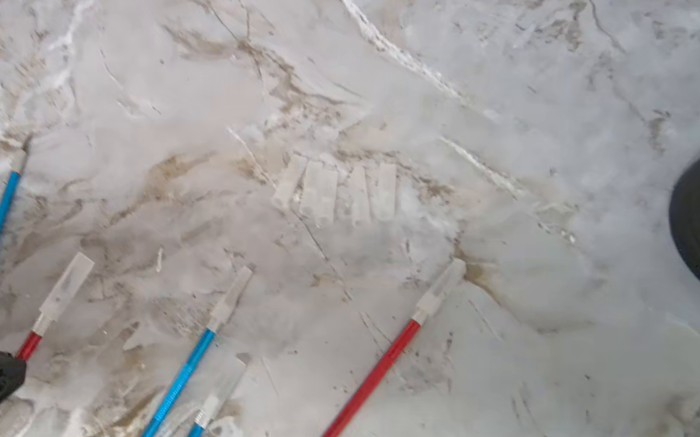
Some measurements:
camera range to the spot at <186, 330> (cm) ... 32.1
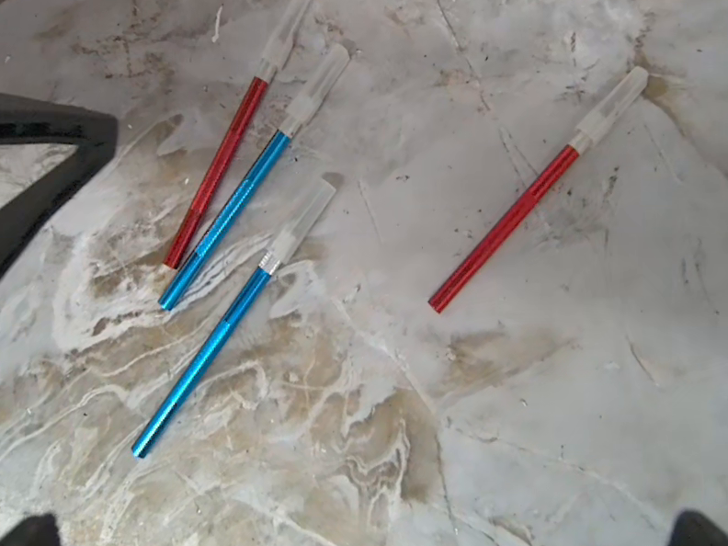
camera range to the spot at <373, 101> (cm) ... 29.5
